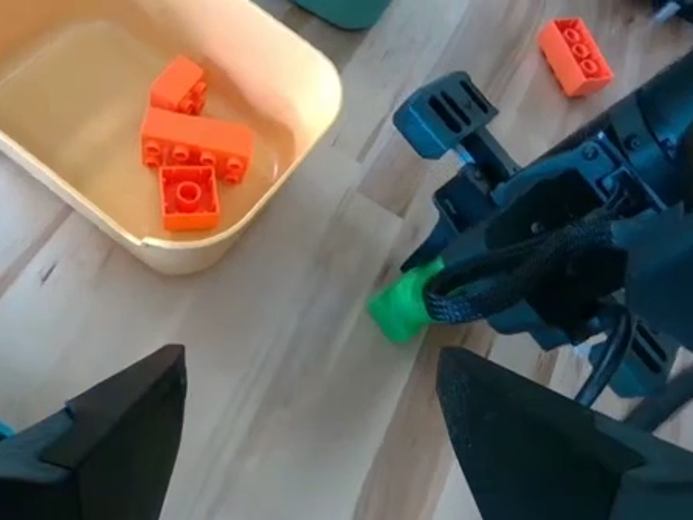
- If the robot moves its gripper to the left, does the gripper head away from the red-orange studded plastic block at 568,44? Answer in JSON.
- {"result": true}
- Is the gripper to the left or right of the green block at 399,311 in the image? Answer in JSON.
- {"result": "left"}
- The green block at 399,311 is the destination. Which way should the orange block at 185,140 be pushed: left or right? Answer in JSON.
- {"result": "right"}
- To head to the green block at 399,311, should the red-orange studded plastic block at 568,44 move down or up in the image? Answer in JSON.
- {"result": "down"}
- Moving forward 30 inches, would the gripper's fingertips go farther than the red-orange studded plastic block at 568,44? Answer in JSON.
- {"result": true}
